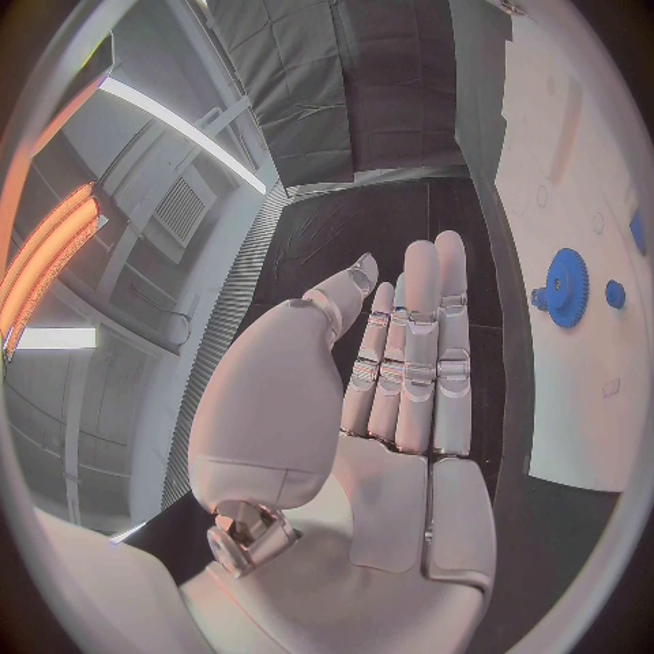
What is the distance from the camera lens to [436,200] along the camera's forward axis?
0.838 m

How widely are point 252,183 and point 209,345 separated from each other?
138.2 cm

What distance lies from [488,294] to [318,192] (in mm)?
1280

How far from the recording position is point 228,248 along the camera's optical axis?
1.551 metres

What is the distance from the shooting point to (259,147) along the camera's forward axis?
2261mm

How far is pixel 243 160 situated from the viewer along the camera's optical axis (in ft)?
6.809

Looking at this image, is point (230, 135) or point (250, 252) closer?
point (250, 252)

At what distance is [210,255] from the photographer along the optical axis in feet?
5.216

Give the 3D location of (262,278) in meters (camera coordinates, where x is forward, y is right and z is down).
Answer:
(1.183, -0.456, -0.266)

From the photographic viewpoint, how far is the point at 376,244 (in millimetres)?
897

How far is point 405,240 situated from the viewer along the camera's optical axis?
832 millimetres

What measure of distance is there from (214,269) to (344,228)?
1229mm

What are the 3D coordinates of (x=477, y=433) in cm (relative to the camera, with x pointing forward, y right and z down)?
(48.8, 51.7, 29.8)

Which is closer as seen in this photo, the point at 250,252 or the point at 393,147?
the point at 393,147

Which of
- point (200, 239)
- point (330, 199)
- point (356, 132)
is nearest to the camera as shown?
point (356, 132)

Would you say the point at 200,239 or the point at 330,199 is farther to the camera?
the point at 200,239

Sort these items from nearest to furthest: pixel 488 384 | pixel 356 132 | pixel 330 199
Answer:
pixel 488 384
pixel 356 132
pixel 330 199

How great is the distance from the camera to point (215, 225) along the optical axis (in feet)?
5.857

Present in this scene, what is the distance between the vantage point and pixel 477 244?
678 mm

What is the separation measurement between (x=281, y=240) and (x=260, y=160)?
6.777 feet

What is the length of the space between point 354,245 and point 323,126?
657mm

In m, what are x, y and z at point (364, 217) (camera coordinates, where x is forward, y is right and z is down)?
(1.002, 0.201, -0.518)

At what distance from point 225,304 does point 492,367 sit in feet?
5.223
